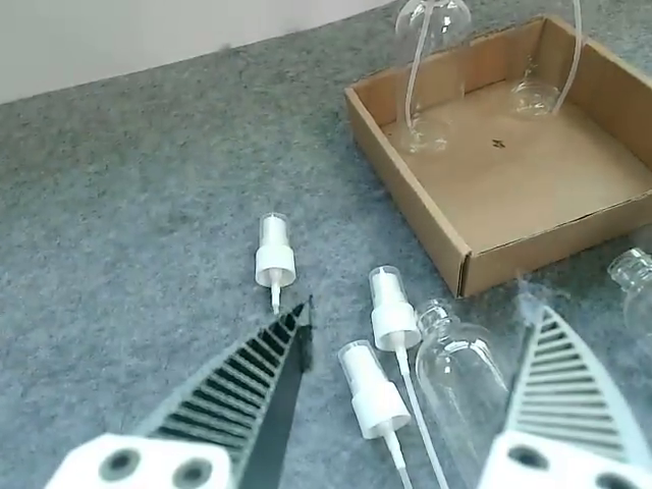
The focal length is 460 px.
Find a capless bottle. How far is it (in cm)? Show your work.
Position in the image: (458, 367)
Endpoints: (427, 402), (503, 376)
Span in the image = √((503 - 427)² + (402 - 376)²) = 80 px
Actual span ≈ 3.8 cm
Depth = focal length · actual span / span in the image = 460 · 3.8 / 80 = 21.9 cm
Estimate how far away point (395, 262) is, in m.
0.267
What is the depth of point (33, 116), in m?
0.416
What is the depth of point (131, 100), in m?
0.405
